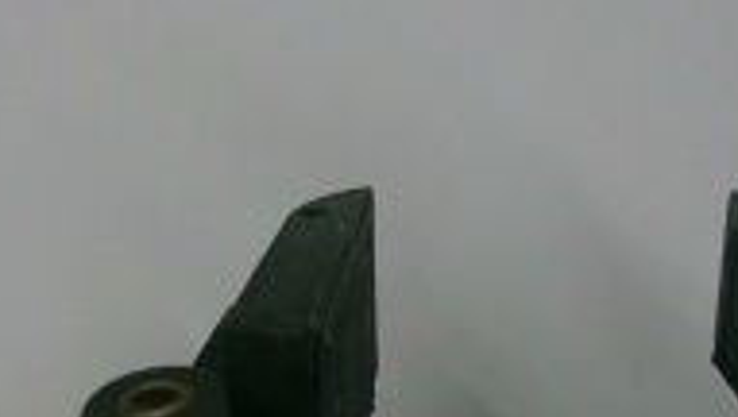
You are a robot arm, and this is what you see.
> Which is more close to camera, the point at column 233, row 40 or the point at column 133, row 283? Tell me briefly.
The point at column 133, row 283.
> From where the camera is, is the point at column 693, row 395 the more distant one compared to the point at column 299, row 306? Yes or no?
Yes.
> Compute the depth of the point at column 546, row 144 in camera coordinates. Tell me briefly.
Close to 16.3 centimetres.
> depth from camera for the point at column 144, row 90
Answer in a sentence.
I'd say 16.6 centimetres.
> Estimate the distance from the camera to the point at column 442, row 287. Tell me briefly.
About 14.5 centimetres from the camera.
